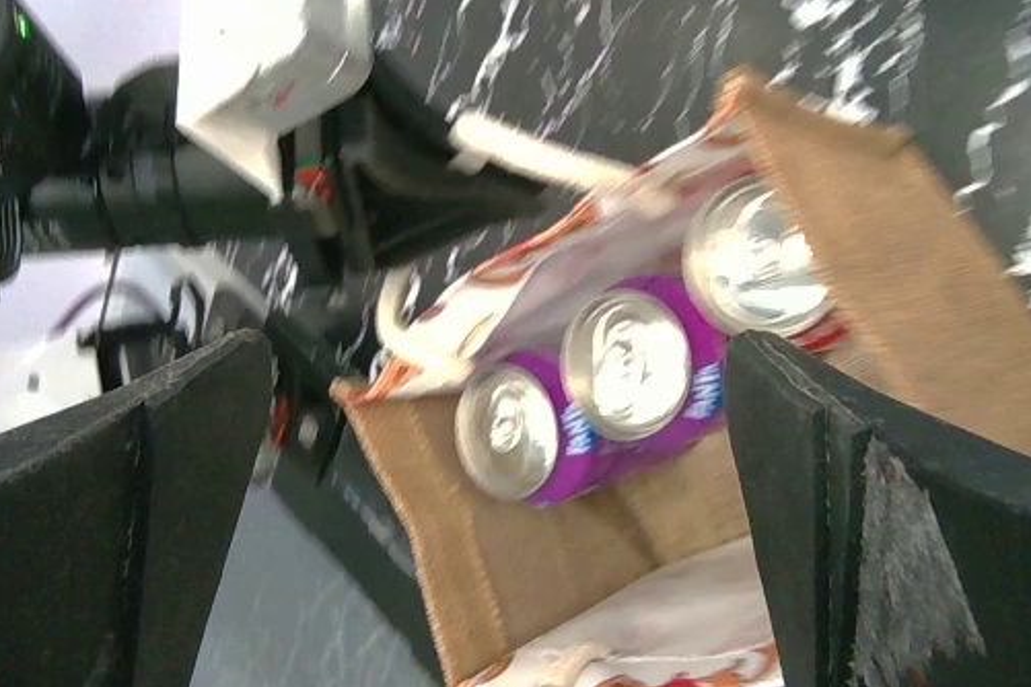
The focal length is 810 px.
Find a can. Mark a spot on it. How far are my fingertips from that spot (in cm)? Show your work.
Where the fingertips would meet: pixel (498, 341), depth ≈ 14.9 cm
Can: pixel (645, 354), depth ≈ 28.9 cm
Ahead = object depth − fingertip depth = 28.9 − 14.9 = 14.0 cm
Right of the fingertips ≈ 4.5 cm
Down from the fingertips ≈ 2.0 cm
Distance = √(ahead² + right² + down²) = √(14.0² + 4.5² + 2.0²) = 14.8 cm
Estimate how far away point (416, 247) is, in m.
0.328
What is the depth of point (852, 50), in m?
0.358
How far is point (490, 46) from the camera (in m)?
0.499
